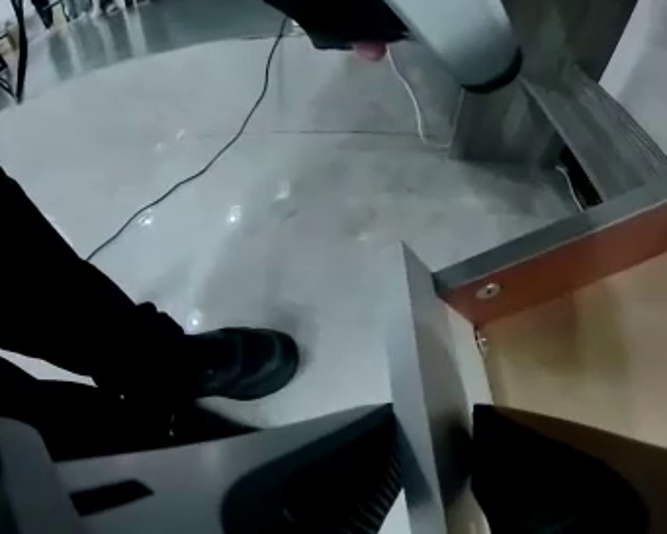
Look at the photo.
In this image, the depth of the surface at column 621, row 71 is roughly 42.0 centimeters.
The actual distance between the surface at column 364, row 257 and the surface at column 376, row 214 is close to 12.8 centimeters.
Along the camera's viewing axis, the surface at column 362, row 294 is 60.3 centimeters out.
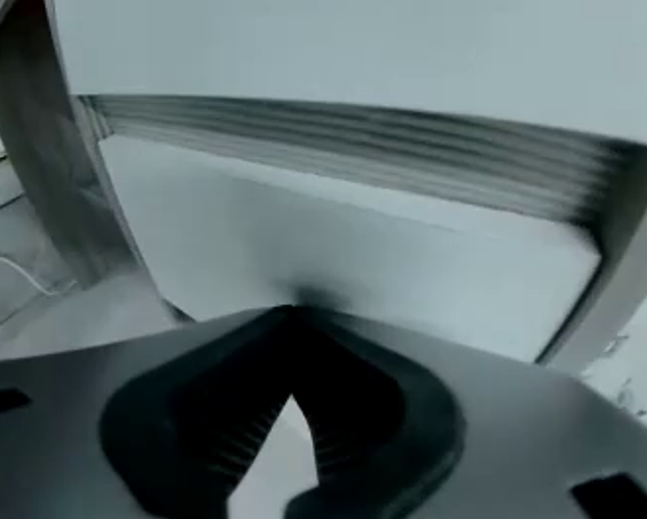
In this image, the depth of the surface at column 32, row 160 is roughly 45.5 centimeters.
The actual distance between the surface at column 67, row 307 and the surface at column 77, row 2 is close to 88.7 centimeters.
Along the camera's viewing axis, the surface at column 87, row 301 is 69.1 centimeters out.
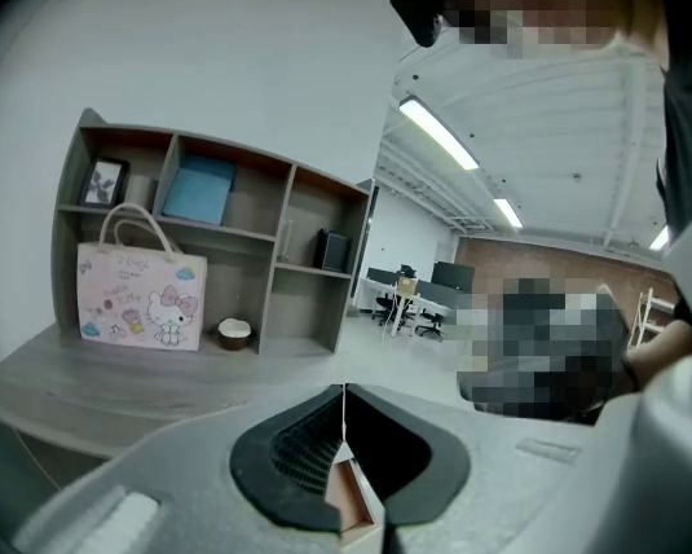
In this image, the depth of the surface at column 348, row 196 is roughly 65.9 centimeters.
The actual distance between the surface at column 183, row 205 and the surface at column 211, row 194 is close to 8.1 centimeters.
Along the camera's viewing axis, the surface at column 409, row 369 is 198.9 centimeters out.
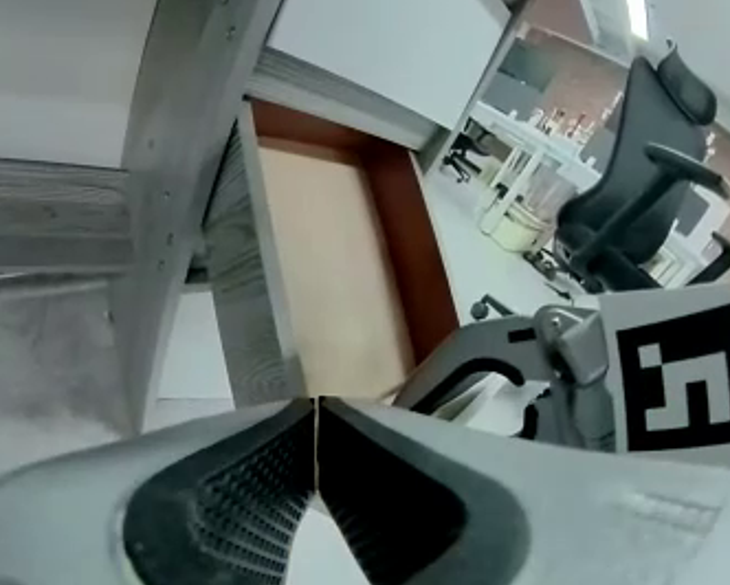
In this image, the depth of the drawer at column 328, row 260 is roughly 27.6 centimeters.
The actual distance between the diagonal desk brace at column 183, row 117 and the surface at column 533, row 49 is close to 266.3 centimeters.
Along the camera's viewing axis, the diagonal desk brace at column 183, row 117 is 18.6 centimeters out.
